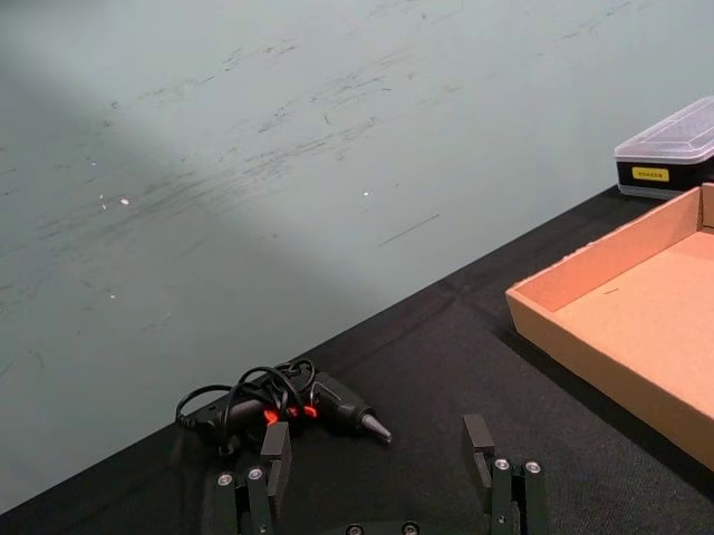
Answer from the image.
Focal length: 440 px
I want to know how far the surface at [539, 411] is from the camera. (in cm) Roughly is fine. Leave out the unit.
28
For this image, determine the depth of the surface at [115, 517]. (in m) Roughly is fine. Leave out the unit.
0.33
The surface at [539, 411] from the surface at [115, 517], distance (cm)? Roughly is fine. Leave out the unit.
32
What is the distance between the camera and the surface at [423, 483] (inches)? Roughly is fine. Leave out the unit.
10
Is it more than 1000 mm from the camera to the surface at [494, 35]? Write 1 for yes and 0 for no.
0
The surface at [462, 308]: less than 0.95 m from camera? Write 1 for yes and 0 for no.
1
